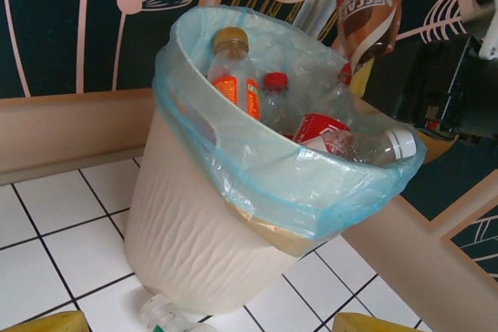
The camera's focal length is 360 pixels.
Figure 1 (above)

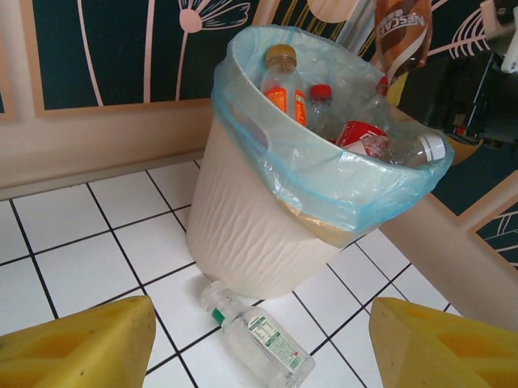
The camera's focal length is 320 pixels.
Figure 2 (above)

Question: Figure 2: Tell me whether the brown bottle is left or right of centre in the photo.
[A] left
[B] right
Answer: [B]

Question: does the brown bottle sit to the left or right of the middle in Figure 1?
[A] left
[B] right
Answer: [B]

